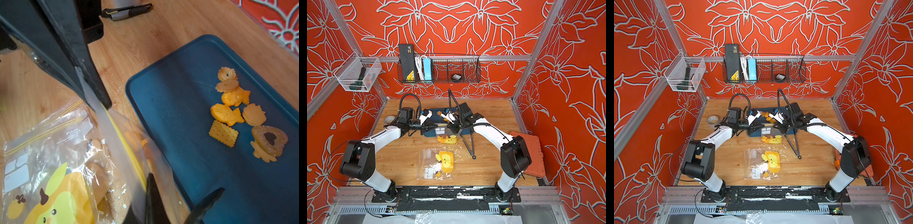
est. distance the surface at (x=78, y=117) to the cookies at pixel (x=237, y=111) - 0.340 meters
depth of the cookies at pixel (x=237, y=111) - 0.257 meters
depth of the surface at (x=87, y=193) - 0.204 meters
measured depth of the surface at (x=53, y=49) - 0.075 meters
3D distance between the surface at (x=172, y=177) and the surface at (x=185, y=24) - 0.371 meters
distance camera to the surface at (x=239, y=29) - 0.342 meters
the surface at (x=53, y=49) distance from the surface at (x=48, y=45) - 0.003 meters
